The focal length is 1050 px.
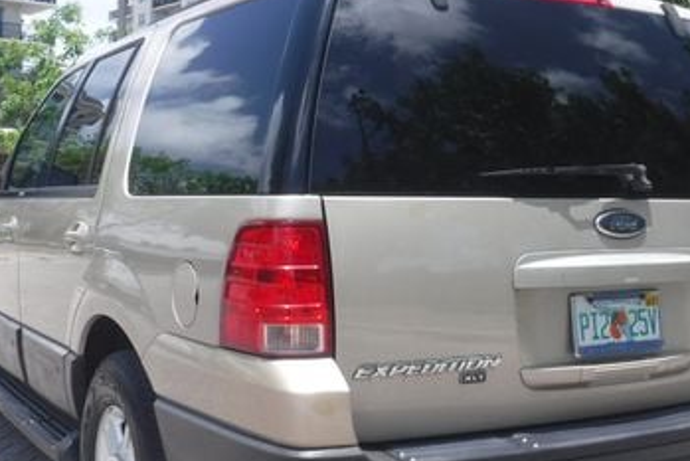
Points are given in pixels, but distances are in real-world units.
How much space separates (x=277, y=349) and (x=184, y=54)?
1.39 meters

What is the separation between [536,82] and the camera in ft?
10.6

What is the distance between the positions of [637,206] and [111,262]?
1.78 m

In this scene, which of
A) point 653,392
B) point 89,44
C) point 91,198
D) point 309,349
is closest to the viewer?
point 309,349

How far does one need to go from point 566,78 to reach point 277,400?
139cm

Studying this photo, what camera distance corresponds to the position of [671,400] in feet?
11.0

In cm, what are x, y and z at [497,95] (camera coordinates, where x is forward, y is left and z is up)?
(314, -46, 40)

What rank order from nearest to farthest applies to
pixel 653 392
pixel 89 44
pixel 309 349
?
pixel 309 349
pixel 653 392
pixel 89 44

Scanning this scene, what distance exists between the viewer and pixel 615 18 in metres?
3.53

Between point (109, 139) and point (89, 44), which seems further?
point (89, 44)

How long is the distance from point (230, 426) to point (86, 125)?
6.64 feet

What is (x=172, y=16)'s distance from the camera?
4035 mm

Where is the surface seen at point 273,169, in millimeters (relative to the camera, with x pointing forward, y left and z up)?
(2884, 194, 168)

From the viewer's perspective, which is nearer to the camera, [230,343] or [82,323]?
[230,343]

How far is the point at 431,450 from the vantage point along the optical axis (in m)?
2.86

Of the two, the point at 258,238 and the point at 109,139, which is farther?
the point at 109,139

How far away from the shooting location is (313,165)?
285cm

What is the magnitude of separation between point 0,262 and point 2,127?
26959mm

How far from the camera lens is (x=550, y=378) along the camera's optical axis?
3066 mm

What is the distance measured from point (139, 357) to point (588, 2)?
188cm

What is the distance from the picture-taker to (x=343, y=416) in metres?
2.76

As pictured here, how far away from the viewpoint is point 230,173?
3.09m

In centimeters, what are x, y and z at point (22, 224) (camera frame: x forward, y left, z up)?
(491, 148, 3)
